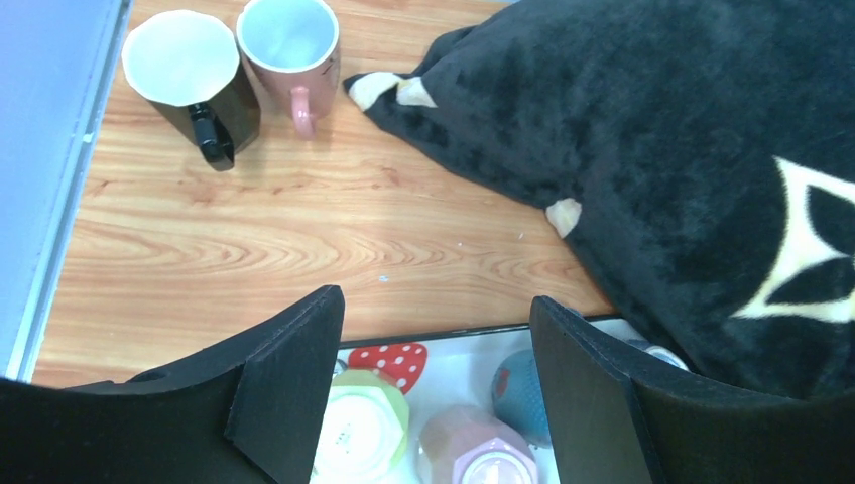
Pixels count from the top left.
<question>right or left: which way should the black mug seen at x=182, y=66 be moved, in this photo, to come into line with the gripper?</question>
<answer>right</answer>
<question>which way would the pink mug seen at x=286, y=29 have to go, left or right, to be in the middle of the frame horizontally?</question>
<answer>right</answer>
